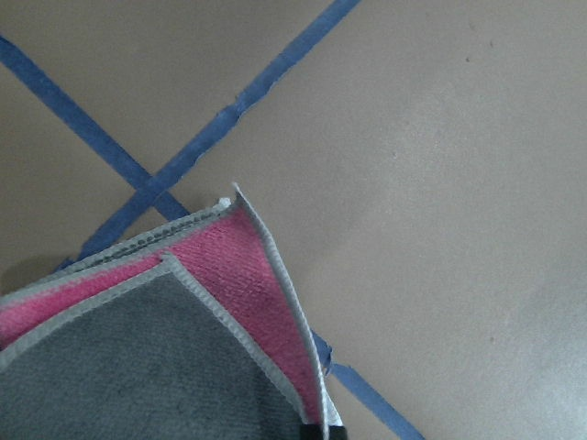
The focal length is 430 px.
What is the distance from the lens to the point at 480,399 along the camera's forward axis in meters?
0.259

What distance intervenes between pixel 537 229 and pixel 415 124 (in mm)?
108

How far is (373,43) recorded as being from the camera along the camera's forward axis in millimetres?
245

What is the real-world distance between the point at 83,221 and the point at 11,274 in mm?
38

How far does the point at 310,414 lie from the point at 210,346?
5.3 centimetres

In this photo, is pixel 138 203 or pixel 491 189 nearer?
pixel 138 203

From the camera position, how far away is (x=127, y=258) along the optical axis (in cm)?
19.9

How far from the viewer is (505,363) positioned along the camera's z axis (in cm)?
26.5

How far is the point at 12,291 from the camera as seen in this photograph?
7.45 inches

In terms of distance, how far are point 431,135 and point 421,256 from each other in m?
0.072

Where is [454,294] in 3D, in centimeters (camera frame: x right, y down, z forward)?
(9.6, 4.3, 25.6)

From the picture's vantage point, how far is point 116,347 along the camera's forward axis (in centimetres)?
18.6

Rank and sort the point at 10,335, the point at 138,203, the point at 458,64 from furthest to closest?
1. the point at 458,64
2. the point at 138,203
3. the point at 10,335

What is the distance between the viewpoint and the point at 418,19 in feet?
0.833

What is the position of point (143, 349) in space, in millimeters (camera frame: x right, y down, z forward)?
(-66, 56, 188)

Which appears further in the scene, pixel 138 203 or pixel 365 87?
pixel 365 87

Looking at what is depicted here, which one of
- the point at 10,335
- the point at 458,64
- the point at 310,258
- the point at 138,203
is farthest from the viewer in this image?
the point at 458,64

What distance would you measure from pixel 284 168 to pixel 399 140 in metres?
0.072

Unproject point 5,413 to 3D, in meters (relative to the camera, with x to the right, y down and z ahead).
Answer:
(-0.115, 0.077, 0.169)

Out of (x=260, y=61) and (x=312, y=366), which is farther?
(x=260, y=61)

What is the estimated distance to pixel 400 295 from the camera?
24.6cm

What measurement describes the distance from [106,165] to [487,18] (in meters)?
0.243

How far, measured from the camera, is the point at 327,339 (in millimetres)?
233
